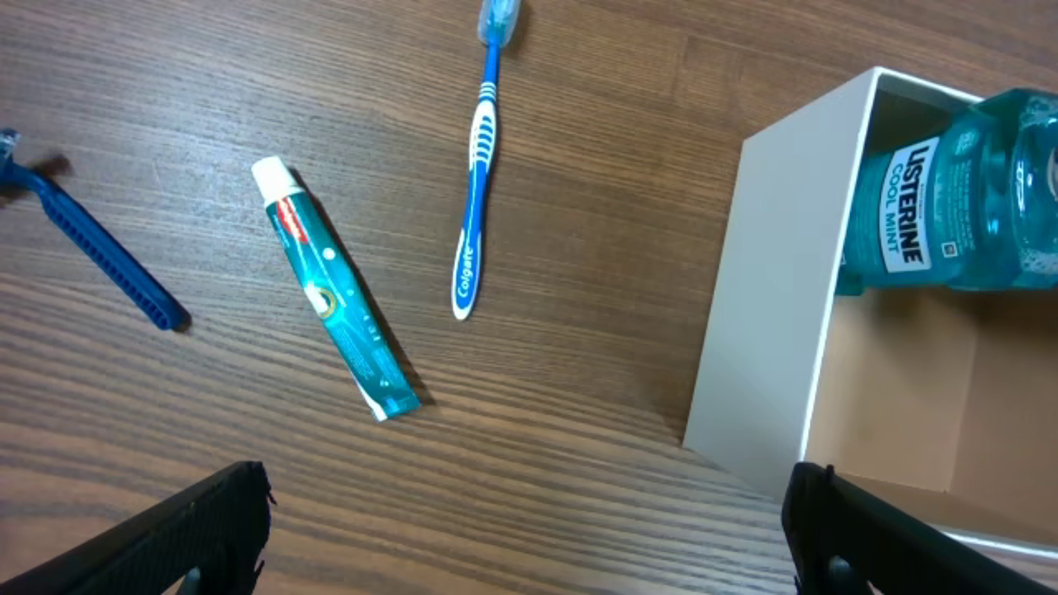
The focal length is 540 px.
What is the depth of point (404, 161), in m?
0.290
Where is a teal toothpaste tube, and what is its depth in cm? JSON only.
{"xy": [321, 265], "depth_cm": 26.4}
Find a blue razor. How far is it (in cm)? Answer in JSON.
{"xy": [68, 214], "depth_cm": 25.8}
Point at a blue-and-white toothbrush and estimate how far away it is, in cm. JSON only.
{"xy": [498, 35], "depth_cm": 28.6}
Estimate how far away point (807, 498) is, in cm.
8.7
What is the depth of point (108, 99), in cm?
26.8
